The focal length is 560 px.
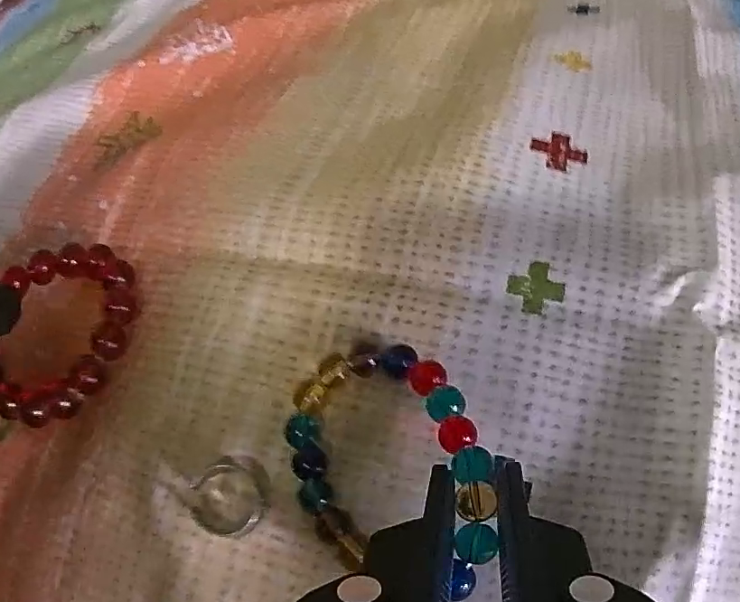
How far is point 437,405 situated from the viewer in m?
0.13

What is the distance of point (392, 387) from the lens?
0.15 meters

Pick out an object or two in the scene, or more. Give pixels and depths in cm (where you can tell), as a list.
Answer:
- red bracelet [110,327]
- cloth [668,214]: 15.8 cm
- multicoloured bead bracelet [428,386]
- silver ring [229,496]

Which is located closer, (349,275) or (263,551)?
(263,551)

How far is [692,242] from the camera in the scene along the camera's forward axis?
15.1 cm

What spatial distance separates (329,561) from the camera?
12.8 centimetres

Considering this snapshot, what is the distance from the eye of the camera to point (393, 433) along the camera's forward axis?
0.464 ft

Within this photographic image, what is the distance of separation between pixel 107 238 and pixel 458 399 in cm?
15.4

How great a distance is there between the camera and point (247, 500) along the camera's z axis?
0.14 metres

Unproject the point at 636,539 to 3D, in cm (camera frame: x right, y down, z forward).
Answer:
(6.3, 5.8, 11.4)

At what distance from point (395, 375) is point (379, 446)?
19 mm

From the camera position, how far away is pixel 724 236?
150mm

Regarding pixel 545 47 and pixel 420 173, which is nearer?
pixel 420 173

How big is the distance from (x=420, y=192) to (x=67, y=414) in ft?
0.44

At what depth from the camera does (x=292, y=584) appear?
126mm

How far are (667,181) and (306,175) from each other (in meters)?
0.12

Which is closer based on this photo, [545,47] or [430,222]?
[430,222]

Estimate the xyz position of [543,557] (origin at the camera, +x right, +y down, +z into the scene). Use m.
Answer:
(0.027, 0.042, 0.081)
